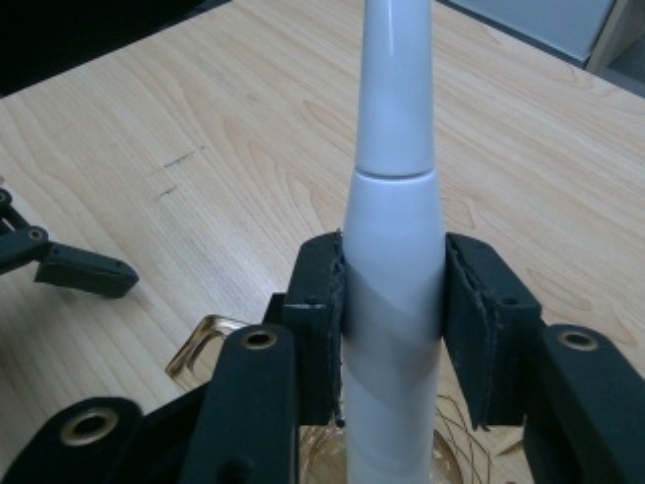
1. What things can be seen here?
Gripper fingers, a white tapered object, amber glassware, a wooden table
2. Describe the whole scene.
A dark gripper holds a smooth white tapered object upright between its two jaws, above a table with a light wood-grain surface. Behind and below the jaws is something made of clear amber glass or plastic. Part of another dark jointed arm or gripper shows at the left edge.
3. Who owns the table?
The photo doesn't show who owns the table, so I can't tell.
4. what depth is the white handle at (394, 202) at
8.3 centimeters.
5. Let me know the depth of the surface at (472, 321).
7.8 centimeters.
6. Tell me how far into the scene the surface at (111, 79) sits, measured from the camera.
34.7 centimeters.
